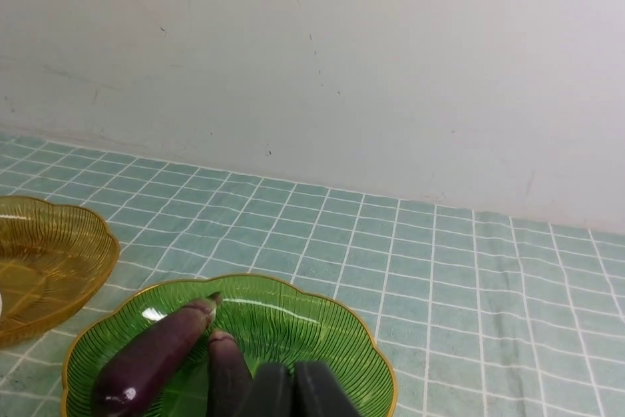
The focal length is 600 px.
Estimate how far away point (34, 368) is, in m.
0.497
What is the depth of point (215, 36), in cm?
77.1
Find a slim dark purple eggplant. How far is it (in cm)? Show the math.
Location: (131, 380)
Edges: (134, 338), (176, 370)
Size in pixels = √((176 - 134)² + (370 - 338)²) = 53 px
True size ≈ 4.2 cm
Depth = focal length · true size / size in pixels = 600 · 4.2 / 53 = 47.5 cm
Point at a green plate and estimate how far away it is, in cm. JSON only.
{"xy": [291, 325], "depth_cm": 53.8}
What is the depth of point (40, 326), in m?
0.528
